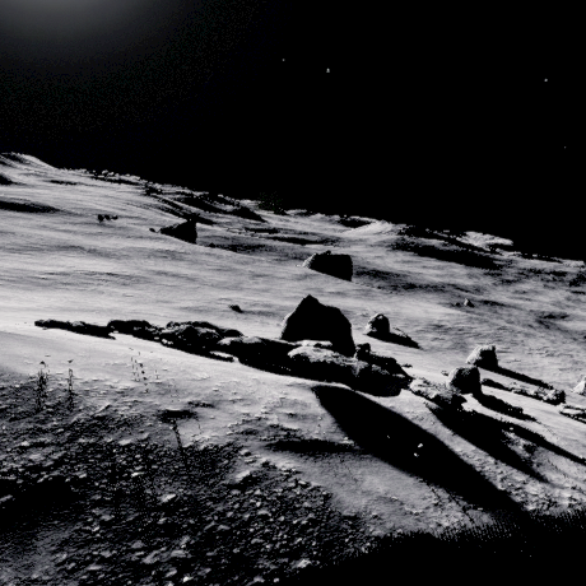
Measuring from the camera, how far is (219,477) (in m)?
3.35

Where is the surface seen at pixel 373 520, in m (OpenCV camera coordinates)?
(0.63, 1.74, 3.11)

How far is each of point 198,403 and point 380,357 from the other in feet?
56.5

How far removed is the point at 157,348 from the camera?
23.5ft

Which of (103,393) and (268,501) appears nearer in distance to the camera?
(268,501)

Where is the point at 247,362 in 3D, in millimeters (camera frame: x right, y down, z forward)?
(-824, 1311, 7805)

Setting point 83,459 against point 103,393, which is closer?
point 83,459

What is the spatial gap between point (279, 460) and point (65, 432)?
182 cm

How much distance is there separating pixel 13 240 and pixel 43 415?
79.0m

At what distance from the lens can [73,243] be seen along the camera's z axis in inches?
3001

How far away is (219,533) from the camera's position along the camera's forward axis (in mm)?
2892

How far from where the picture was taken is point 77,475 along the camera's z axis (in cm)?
322

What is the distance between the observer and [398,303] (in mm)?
69644

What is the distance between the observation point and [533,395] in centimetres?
1599

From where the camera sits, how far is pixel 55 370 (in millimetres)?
4535

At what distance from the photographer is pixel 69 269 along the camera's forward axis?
5381cm

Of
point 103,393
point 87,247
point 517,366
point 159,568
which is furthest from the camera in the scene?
point 87,247

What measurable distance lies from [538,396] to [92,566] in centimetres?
1760

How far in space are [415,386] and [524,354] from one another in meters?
45.4

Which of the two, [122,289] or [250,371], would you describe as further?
[122,289]

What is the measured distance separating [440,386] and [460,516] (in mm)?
3704

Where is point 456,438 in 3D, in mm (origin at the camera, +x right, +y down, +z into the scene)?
(2181, 1935, 5273)

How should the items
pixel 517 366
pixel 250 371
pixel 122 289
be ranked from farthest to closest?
pixel 122 289
pixel 517 366
pixel 250 371
